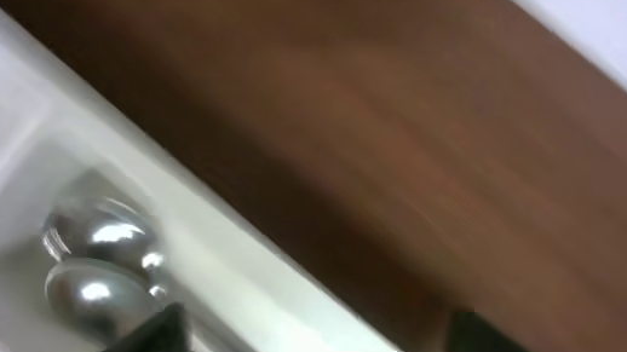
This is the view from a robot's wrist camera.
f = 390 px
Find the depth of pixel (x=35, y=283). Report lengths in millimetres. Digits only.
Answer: 219
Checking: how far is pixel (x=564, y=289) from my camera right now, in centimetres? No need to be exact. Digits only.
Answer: 23
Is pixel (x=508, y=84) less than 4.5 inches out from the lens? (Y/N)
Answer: N
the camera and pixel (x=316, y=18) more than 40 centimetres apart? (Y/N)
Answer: N
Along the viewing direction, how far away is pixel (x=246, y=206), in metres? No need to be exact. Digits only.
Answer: 0.24
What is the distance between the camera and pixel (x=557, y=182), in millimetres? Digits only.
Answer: 241
